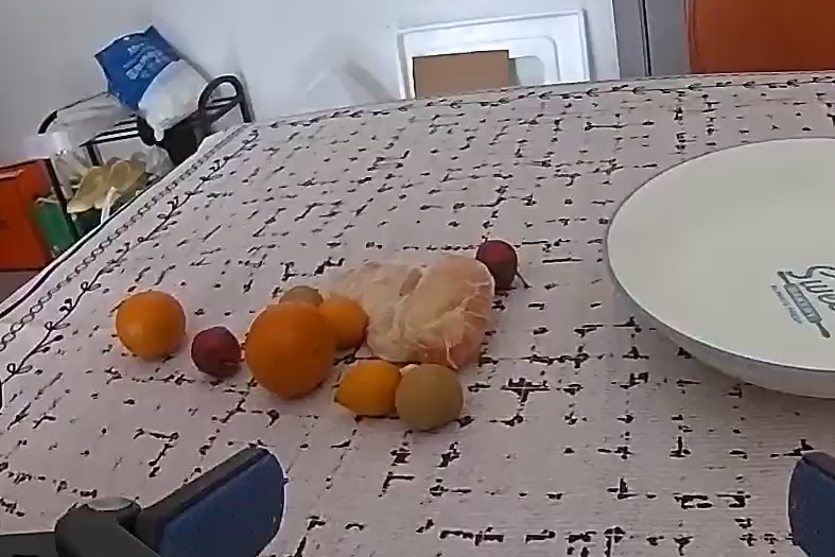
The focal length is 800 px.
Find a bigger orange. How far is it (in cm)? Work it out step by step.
Position in the image: (288, 344)
Opposite edges: (270, 307), (311, 390)
Size in the image = sqrt((311 - 270)^2 + (390 - 307)^2) = 93 px
Actual size: about 4.1 cm
Distance = focal length * actual size / size in the image = 800 * 4.1 / 93 = 35.3 cm
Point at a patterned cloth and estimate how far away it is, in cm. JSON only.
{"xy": [601, 517], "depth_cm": 25.9}
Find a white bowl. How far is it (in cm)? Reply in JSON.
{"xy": [806, 267], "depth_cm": 36.5}
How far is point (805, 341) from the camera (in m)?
0.319
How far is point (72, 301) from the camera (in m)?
0.450
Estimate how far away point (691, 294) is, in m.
0.353
